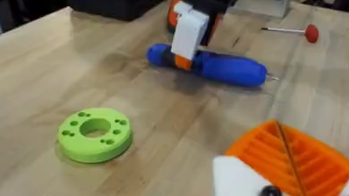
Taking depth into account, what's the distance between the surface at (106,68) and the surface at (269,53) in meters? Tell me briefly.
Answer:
Roughly 0.317m in a straight line.
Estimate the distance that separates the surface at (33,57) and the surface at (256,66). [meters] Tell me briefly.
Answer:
Straight line: 0.391m.
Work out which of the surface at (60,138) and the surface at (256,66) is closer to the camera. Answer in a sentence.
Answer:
The closer one is the surface at (60,138).
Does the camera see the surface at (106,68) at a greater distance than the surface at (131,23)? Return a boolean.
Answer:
false
